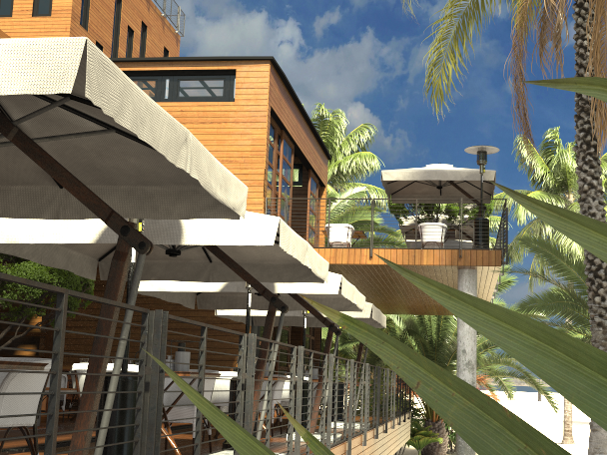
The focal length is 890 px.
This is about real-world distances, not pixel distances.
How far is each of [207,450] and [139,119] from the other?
576 cm

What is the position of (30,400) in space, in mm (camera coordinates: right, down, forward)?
(-1496, 954, 4966)

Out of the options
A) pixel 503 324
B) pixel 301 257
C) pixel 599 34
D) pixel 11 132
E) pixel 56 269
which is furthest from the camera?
pixel 599 34

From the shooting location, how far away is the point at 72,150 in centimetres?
532

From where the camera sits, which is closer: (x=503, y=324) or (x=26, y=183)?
(x=503, y=324)

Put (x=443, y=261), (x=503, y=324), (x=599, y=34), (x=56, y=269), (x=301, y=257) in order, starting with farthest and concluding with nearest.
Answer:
(x=443, y=261) → (x=599, y=34) → (x=56, y=269) → (x=301, y=257) → (x=503, y=324)

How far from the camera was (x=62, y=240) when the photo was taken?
22.1ft

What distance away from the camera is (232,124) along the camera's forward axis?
58.3 feet

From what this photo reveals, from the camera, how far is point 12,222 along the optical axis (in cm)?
683

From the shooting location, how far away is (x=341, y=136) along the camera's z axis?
43.3 m

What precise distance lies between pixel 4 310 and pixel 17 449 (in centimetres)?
1041

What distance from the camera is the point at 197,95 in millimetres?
18226

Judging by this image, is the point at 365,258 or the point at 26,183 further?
the point at 365,258

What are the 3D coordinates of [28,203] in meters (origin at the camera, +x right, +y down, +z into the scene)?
(-1.74, -0.15, 5.75)

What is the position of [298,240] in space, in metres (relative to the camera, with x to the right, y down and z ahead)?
(-0.04, 0.11, 7.15)

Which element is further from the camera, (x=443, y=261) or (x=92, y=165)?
(x=443, y=261)

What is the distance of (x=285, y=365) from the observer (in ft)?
65.9

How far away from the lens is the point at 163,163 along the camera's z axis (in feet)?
17.6

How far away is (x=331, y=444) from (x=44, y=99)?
601 cm

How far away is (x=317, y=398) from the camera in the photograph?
10705mm

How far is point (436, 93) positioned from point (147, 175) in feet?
38.8

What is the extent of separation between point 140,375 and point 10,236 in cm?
327

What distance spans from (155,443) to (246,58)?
14572 millimetres
